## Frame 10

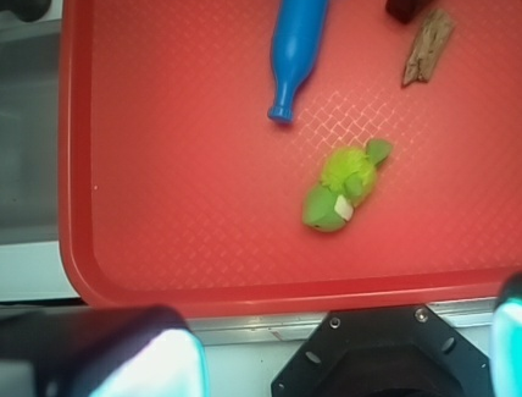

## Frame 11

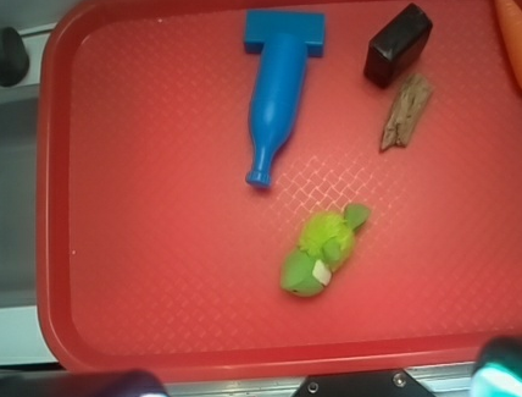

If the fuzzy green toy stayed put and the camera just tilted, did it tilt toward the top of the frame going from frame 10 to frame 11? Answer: Yes
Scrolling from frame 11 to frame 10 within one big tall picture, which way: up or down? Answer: Down
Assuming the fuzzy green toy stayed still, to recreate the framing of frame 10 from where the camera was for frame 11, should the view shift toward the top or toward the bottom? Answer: Toward the bottom
